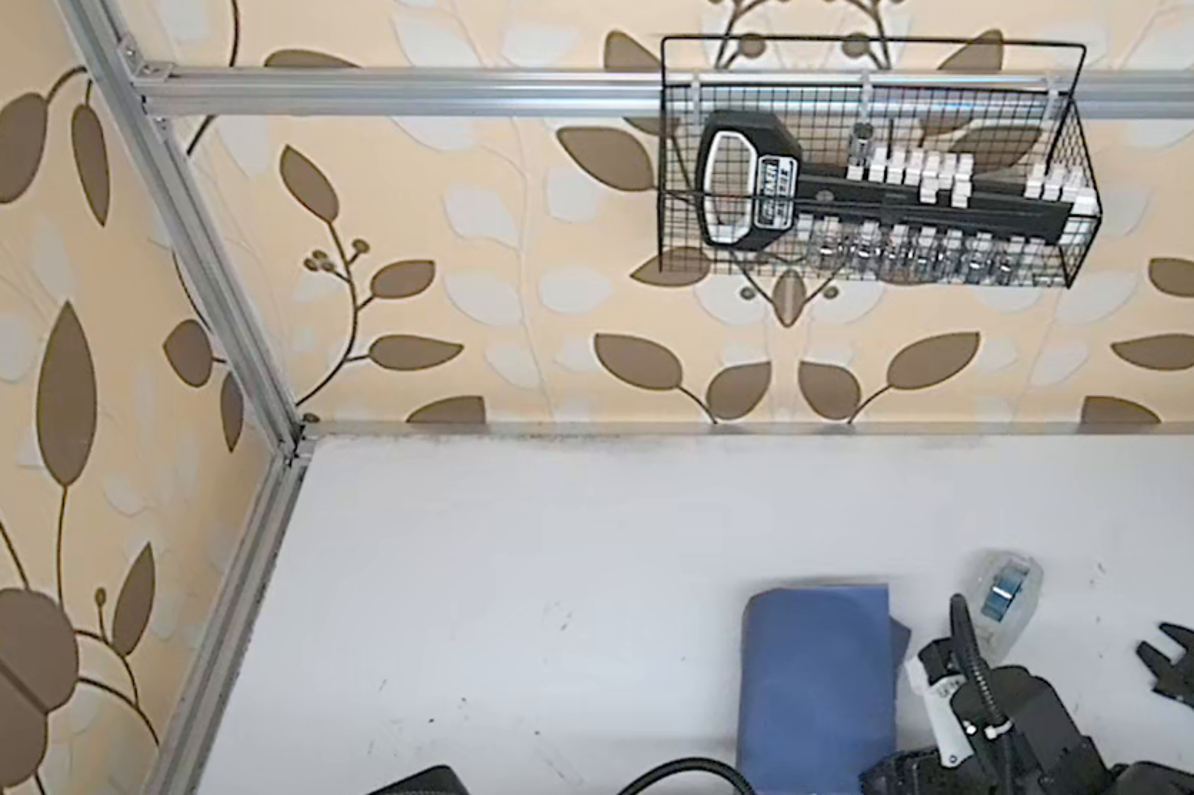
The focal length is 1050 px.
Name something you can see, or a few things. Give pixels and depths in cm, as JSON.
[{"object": "black adjustable wrench", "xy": [1191, 678], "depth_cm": 100.7}]
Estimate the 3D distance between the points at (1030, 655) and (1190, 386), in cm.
41.0
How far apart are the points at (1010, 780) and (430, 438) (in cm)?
81.3
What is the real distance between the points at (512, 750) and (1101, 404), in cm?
77.6
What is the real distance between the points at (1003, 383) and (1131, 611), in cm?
30.5
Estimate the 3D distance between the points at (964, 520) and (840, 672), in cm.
28.9
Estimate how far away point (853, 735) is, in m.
0.905
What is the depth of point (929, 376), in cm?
120.6
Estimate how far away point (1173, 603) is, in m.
1.083
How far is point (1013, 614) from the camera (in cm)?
102.4
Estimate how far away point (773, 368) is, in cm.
119.9
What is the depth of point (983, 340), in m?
1.167
